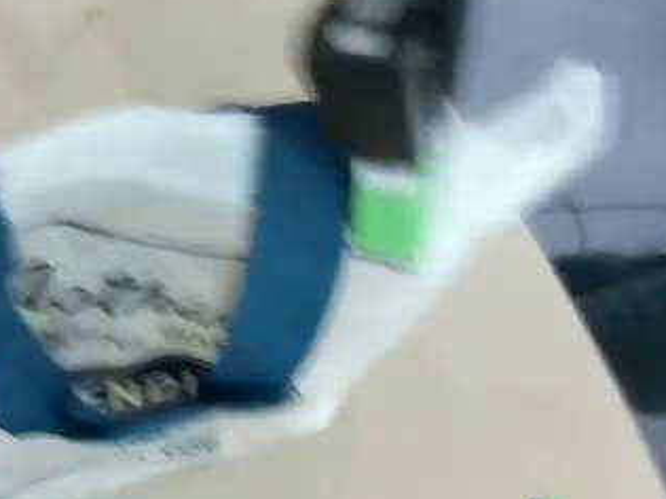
Operator: I need the depth offset of point 652,130 relative to point 415,383, please.
Robot: 150.8 cm
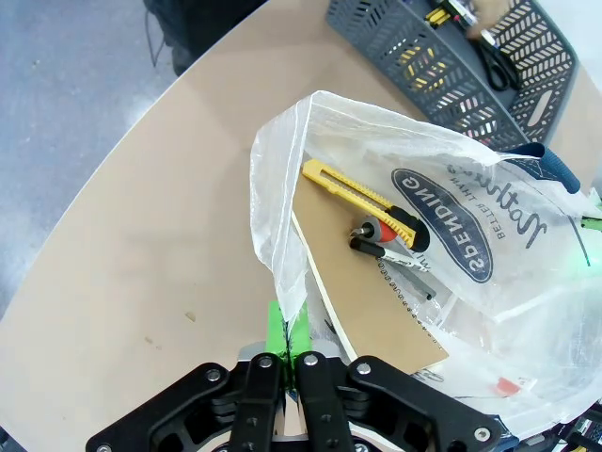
Operator: I need the depth offset of point 226,330 relative to point 356,416, please.
Robot: 26.8 cm
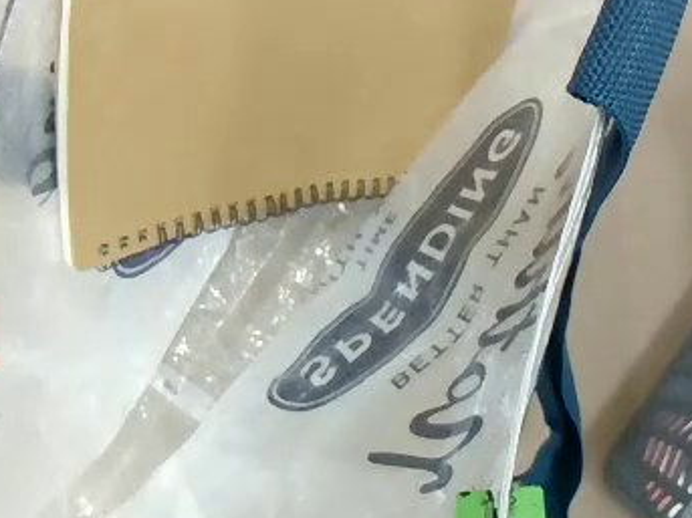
Operator: I need the depth offset of point 628,291 relative to point 309,170, please.
Robot: 8.0 cm
